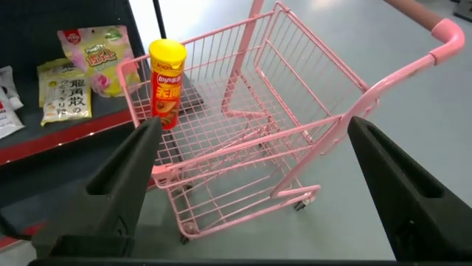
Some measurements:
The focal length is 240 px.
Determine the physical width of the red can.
6.0 centimetres
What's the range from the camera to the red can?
48.4 centimetres
